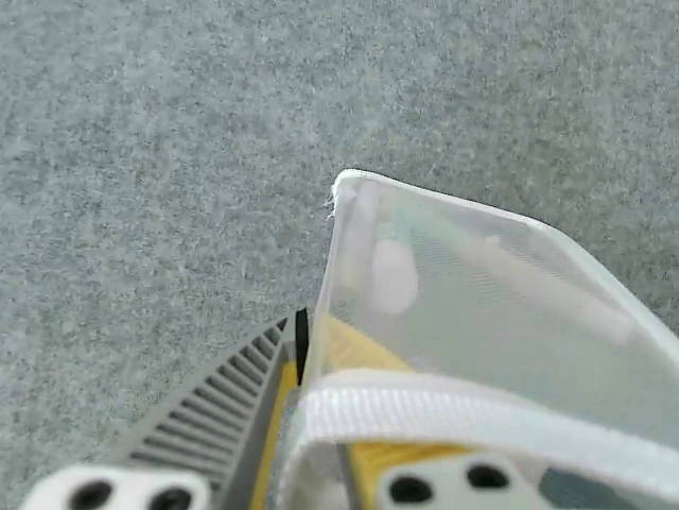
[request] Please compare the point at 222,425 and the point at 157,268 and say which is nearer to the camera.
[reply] point at 222,425
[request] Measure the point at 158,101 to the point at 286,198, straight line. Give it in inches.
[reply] 3.2
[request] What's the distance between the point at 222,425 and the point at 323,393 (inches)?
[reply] 0.8
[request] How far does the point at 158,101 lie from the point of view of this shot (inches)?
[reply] 9.8
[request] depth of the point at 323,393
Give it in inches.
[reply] 3.8
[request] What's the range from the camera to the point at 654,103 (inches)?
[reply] 11.9
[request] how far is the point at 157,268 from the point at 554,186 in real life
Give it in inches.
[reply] 9.1
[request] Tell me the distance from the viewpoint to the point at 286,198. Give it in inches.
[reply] 10.3
